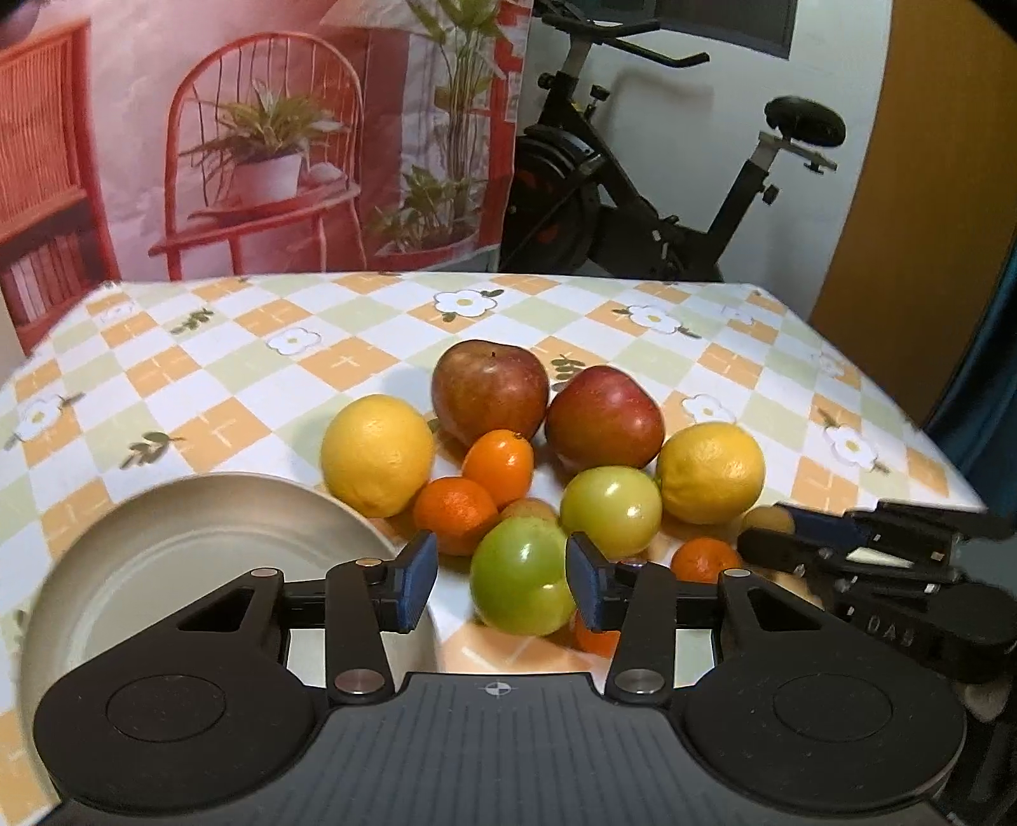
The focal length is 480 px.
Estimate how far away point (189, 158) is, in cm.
56.1
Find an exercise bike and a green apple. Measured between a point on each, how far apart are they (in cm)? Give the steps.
Exercise bike: pixel (559, 225), depth ≈ 129.3 cm
Green apple: pixel (520, 592), depth ≈ 17.0 cm
Gap in the image plane ≈ 67.8 cm
Depth gap = 129.3 − 17.0 = 112.3 cm
Total distance = √(gap in the image plane² + depth gap²) = √(67.8² + 112.3²) = 131.2 cm
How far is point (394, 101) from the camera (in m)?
0.81
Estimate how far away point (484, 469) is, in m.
0.22
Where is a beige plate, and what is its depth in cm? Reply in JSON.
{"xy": [178, 540], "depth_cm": 19.1}
